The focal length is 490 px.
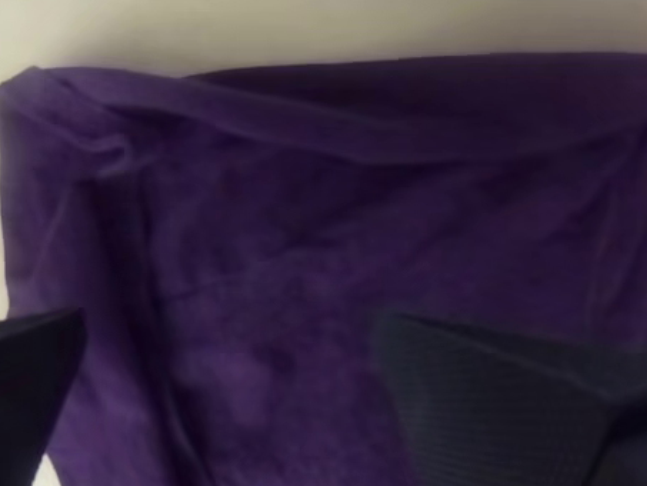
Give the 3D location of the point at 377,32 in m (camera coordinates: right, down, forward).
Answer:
(0.033, -0.113, 0.251)

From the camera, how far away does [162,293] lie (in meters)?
0.182

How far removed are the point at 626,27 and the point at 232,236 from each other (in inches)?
15.26

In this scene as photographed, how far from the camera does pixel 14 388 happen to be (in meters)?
0.070

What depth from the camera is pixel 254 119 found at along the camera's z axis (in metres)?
0.187

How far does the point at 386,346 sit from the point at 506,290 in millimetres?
139

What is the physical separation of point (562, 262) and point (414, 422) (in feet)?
0.597

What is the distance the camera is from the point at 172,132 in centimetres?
18.0

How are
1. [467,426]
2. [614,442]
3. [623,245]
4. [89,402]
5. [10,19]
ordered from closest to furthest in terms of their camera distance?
[614,442]
[467,426]
[89,402]
[10,19]
[623,245]

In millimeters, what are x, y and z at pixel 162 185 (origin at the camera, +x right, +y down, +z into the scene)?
(-62, -22, 183)

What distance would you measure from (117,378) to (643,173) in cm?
32.4

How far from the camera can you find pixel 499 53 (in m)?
0.256

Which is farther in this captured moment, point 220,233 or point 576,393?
point 220,233

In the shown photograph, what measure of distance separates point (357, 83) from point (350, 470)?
17.1 centimetres

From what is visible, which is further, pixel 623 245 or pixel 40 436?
pixel 623 245

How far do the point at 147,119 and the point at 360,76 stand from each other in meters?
0.106

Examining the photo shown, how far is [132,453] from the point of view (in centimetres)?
15.9

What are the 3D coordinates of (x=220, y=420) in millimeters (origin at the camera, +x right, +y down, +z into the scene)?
(-37, 68, 176)

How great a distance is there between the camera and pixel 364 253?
20.9 centimetres

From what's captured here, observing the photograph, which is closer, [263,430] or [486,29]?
[263,430]

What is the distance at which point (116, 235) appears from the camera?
0.176m

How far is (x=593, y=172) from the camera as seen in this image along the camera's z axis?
26.1 cm

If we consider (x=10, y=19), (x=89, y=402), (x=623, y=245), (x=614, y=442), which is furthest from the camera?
(x=623, y=245)
